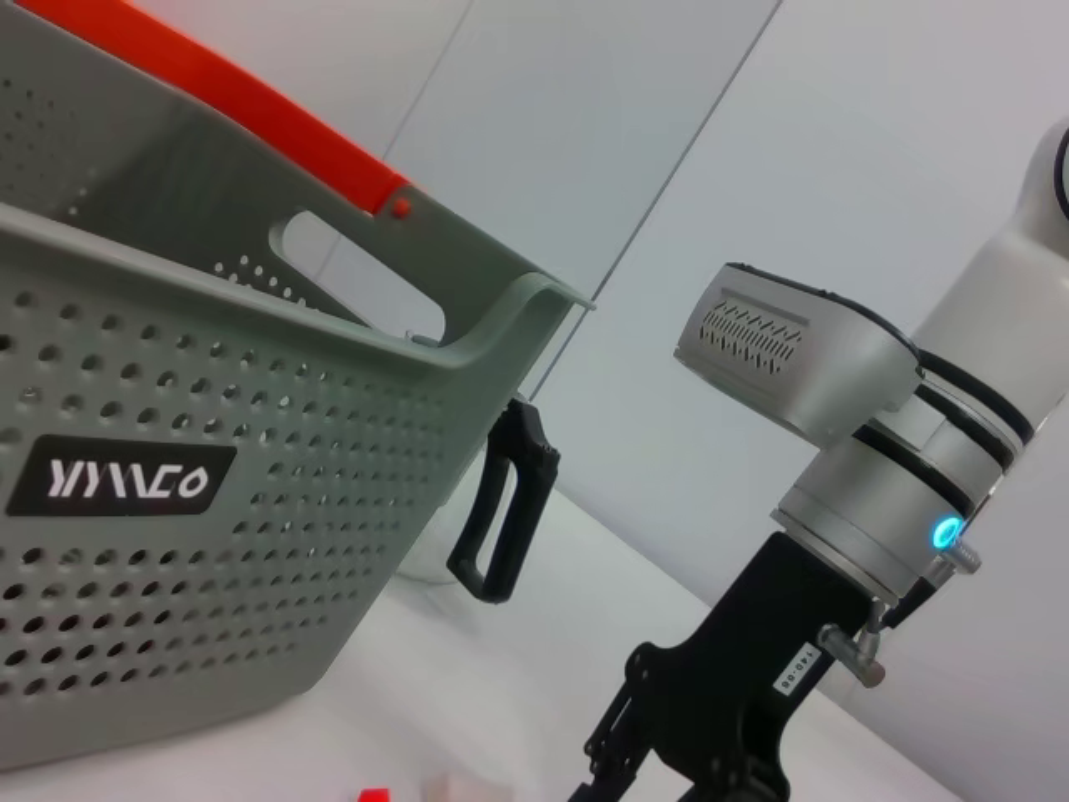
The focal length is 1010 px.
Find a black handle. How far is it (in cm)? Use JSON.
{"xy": [518, 438], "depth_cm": 54.5}
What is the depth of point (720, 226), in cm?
93.3
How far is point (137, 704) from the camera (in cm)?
30.1
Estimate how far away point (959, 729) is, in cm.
84.6
